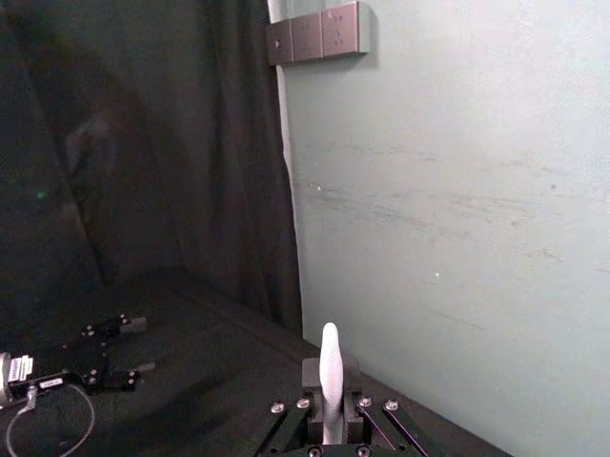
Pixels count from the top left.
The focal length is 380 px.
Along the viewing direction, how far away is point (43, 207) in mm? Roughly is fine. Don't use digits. Seven hundred ninety-three millimetres.
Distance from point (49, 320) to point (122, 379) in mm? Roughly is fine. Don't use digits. Four hundred eighty millimetres.
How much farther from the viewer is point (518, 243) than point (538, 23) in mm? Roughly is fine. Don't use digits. One hundred ten millimetres.
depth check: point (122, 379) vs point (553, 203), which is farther Point (553, 203).
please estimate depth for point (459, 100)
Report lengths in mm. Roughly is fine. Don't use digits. Six hundred fifty-six millimetres.
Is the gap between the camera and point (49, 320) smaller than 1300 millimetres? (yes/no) Yes.
